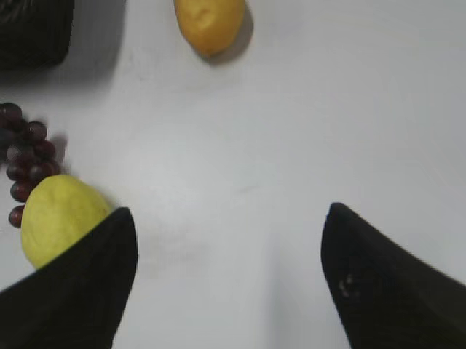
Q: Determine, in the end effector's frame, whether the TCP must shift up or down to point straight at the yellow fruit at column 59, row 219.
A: down
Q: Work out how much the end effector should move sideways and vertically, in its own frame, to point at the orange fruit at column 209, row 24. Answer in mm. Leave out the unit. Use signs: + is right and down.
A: -14, -53
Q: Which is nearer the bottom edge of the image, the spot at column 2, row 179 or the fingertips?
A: the fingertips
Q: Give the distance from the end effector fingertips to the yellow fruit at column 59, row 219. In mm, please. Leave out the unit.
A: 178
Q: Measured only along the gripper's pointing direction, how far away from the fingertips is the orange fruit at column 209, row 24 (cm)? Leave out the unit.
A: 22.6
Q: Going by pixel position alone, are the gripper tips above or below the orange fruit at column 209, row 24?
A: below
